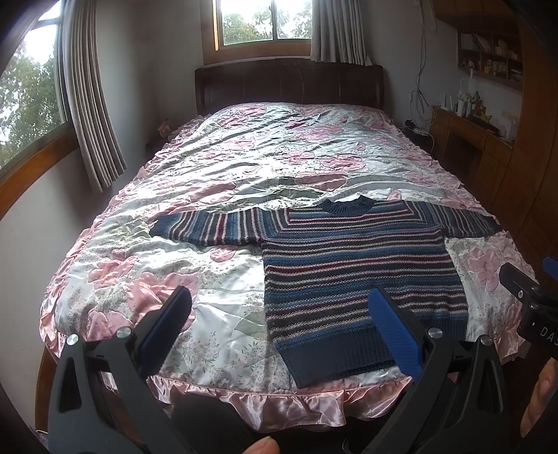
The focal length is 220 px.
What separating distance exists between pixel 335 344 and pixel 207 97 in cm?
207.1

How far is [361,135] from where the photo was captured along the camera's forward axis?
1182 mm

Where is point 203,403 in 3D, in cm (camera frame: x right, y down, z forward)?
(-14.2, 32.2, 28.1)

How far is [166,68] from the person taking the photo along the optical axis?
146.7cm

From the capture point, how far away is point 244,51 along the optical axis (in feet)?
4.732

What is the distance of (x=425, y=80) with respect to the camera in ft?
4.820

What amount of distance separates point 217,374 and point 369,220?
564 millimetres

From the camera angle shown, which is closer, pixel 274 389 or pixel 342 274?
pixel 274 389

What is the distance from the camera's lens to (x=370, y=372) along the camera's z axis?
303 millimetres

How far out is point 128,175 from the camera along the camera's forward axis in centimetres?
136.2

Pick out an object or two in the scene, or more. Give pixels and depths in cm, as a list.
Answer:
- bed (243, 167): 93.5 cm

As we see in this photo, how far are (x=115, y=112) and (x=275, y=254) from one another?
161.3cm

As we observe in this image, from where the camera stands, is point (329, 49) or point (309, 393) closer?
point (309, 393)

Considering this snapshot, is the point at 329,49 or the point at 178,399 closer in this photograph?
the point at 178,399

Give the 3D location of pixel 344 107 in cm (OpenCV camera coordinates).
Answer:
(51.6, -98.4, 148.2)

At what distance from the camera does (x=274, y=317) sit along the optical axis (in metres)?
0.389

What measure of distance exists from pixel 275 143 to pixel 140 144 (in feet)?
4.256

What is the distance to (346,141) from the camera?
43.89 inches
